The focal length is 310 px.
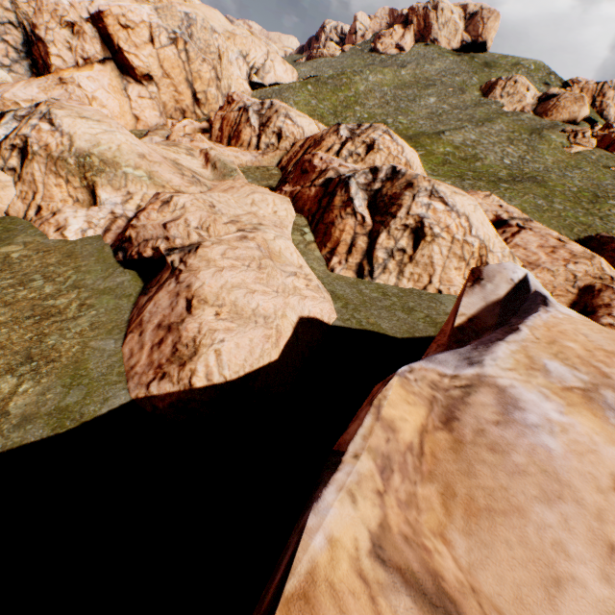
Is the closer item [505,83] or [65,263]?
[65,263]

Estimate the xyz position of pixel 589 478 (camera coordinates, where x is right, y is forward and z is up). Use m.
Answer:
(3.38, 3.68, -2.04)

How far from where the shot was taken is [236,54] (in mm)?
63656

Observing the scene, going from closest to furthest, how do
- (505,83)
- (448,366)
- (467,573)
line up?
1. (467,573)
2. (448,366)
3. (505,83)

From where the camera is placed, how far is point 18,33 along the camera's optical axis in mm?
44281

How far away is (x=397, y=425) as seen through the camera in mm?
3709

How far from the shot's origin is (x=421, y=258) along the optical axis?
1927 centimetres

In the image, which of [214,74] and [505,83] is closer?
[214,74]

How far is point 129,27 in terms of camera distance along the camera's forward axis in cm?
4484

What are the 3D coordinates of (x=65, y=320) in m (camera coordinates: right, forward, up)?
(-10.60, 13.48, -0.57)

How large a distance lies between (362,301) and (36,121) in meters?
24.4

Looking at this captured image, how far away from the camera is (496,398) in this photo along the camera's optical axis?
455cm

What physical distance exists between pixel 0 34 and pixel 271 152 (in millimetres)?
43701

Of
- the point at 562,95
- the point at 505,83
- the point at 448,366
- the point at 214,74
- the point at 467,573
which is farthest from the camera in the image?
the point at 505,83

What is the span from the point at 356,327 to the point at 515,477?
38.6 ft

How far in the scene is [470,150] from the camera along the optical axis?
50844 mm

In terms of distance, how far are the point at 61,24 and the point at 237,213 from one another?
5029 centimetres

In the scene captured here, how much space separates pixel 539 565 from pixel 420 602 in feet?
5.99

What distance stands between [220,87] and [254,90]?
641 inches

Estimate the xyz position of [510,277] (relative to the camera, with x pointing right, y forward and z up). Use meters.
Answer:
(5.92, 8.96, 0.88)

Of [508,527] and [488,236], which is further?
[488,236]

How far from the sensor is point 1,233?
733 inches

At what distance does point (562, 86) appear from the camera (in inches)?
3118
